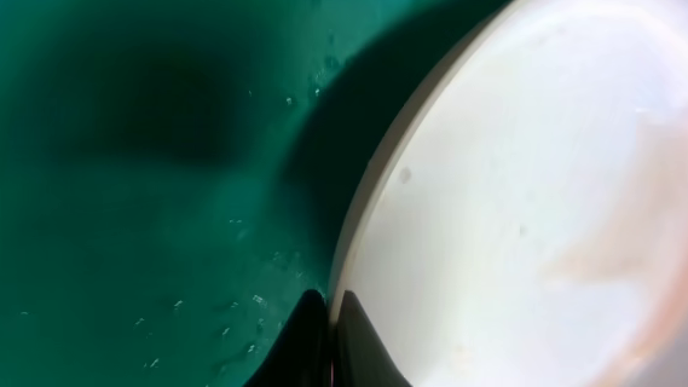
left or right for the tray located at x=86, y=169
left

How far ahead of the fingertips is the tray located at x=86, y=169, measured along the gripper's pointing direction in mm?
35 mm

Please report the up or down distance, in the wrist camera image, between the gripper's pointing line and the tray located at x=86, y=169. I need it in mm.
up 21 mm

